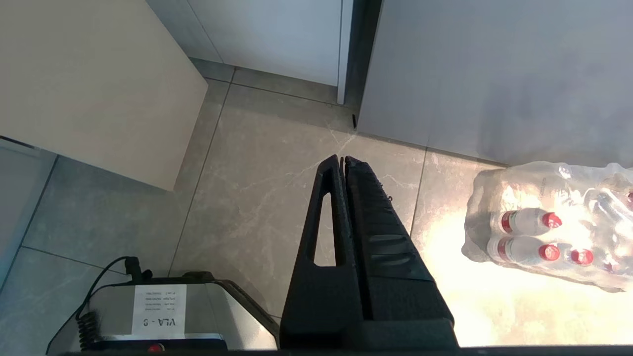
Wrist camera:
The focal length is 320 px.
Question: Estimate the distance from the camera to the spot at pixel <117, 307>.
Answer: 59 cm

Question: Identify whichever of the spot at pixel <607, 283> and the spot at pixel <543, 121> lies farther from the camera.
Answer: the spot at pixel <607, 283>

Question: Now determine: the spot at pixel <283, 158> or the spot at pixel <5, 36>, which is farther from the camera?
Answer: the spot at pixel <283, 158>

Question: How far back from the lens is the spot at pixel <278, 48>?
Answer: 70 cm

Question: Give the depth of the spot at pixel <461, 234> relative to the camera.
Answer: 80 cm

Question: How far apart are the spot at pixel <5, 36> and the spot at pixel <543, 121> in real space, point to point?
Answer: 82 cm

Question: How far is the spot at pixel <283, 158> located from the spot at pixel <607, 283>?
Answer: 81 cm

